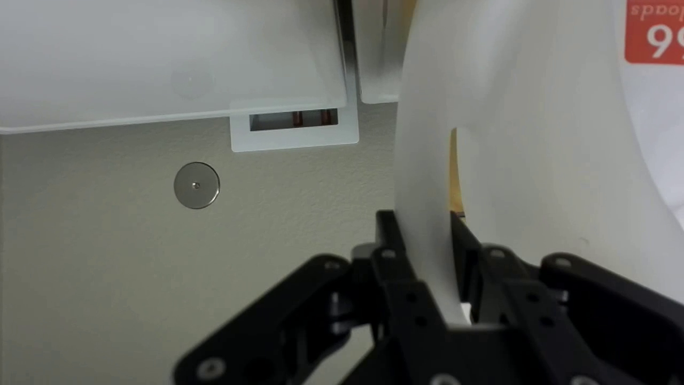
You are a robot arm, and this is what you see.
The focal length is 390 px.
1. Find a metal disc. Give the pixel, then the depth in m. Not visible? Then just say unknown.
(197, 185), 0.817 m
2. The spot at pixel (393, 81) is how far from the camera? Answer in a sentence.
The camera is separated from the spot at pixel (393, 81) by 0.590 m.
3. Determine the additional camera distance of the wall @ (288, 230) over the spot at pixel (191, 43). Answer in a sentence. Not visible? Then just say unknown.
The offset in depth of the wall @ (288, 230) relative to the spot at pixel (191, 43) is 0.371 m.
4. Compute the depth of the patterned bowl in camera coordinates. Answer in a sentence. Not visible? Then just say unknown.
unknown
